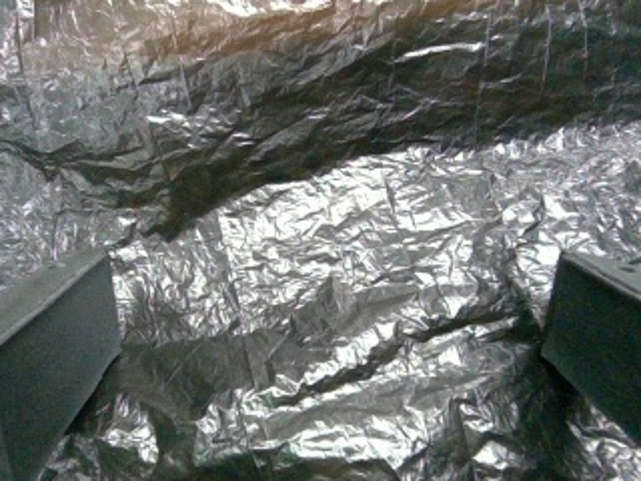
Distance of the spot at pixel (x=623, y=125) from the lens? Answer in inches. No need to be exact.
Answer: Somewhere near 6 inches.
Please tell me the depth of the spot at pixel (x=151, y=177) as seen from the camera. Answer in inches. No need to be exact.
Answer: Depth: 5 inches.
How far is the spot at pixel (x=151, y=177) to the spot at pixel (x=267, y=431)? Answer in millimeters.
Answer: It's about 74 millimeters.
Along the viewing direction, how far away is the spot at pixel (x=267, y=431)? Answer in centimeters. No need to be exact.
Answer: It's about 9 centimeters away.
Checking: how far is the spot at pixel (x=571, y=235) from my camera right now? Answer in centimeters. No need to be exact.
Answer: 11 centimeters, roughly.
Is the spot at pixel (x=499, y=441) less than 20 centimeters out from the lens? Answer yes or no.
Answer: Yes.
